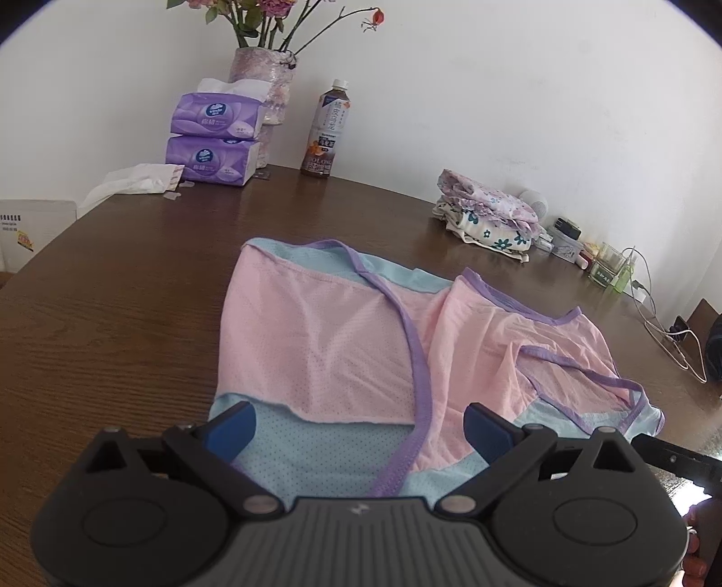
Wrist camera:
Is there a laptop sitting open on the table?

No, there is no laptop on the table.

Say how far the tea bottle at pixel (325, 131) is from the flower vase at pixel (266, 86). [inches] Tell me briefly.

It comes to 6.7 in.

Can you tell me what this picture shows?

A gripper with two dark fingers faces a pink and light blue garment with purple trim laid on a brown wooden table, with tissue packs, a vase of flowers, a bottle and folded cloths near a white wall.

Nearer to camera: the spot at pixel (95, 345), or the tea bottle at pixel (325, 131)? Tell me briefly.

Pretty sure it's the spot at pixel (95, 345).

how far away is the brown wooden table at pixel (113, 316) from the spot at pixel (527, 290)
[inches] Tell me briefly.

It comes to 20.0 in.

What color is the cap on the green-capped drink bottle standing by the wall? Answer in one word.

White

How far is the flower vase at pixel (266, 86) from me, looking through this camera, in inches? Tell me briefly.

Somewhere near 16.2 in.

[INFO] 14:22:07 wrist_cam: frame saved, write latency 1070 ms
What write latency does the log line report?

1070 ms

